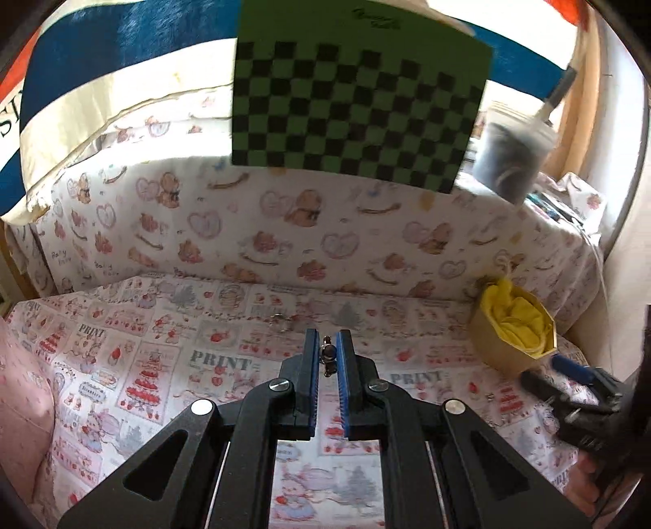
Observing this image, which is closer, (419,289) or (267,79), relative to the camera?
(267,79)

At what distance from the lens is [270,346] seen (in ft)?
0.68

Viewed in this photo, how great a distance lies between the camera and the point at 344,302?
10.32 inches

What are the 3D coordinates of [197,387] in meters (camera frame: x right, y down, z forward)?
(-0.100, 0.092, 0.165)

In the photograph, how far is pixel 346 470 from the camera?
135 millimetres

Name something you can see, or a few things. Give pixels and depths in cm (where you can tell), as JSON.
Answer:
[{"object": "small metal charm", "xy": [326, 353], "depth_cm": 11.3}, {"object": "small ring", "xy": [281, 318]}, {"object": "dark plastic tub", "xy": [513, 159], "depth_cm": 18.7}, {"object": "green checkered box", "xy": [358, 110], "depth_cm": 13.5}, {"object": "octagonal gold box", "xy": [497, 349], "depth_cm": 20.2}]

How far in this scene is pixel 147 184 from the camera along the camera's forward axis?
0.598 ft

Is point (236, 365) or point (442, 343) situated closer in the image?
point (236, 365)

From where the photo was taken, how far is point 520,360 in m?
0.19

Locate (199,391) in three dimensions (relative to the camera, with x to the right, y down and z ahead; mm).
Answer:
(-98, 94, 163)

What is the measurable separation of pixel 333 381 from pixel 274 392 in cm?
13.3

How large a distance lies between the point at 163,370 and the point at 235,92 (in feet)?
0.72

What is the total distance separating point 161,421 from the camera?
0.14 meters

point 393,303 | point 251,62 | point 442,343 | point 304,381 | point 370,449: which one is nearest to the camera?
point 304,381

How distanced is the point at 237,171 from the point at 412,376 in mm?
232

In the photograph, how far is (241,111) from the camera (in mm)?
133

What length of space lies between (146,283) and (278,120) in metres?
0.23

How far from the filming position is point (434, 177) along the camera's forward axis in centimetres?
16.6
